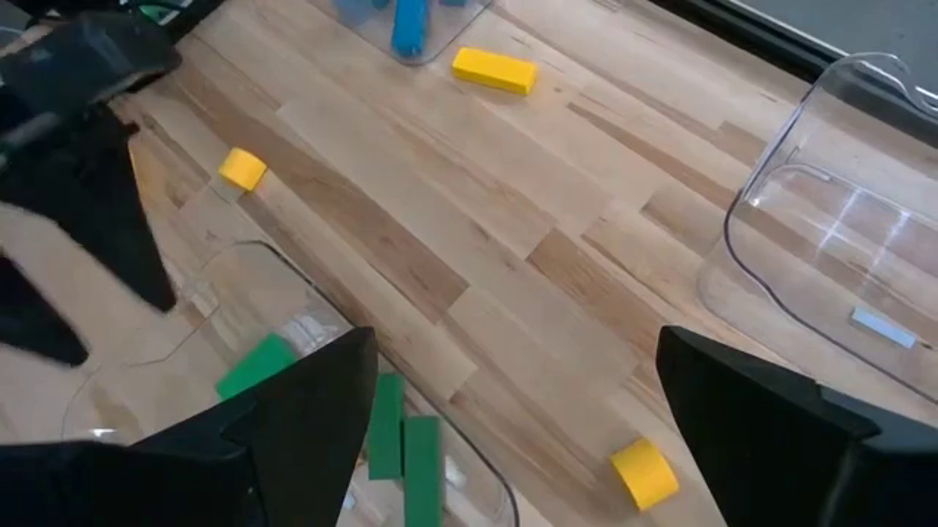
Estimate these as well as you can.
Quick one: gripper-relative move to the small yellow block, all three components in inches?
3.8 in to the right, 7.1 in down and 5.8 in forward
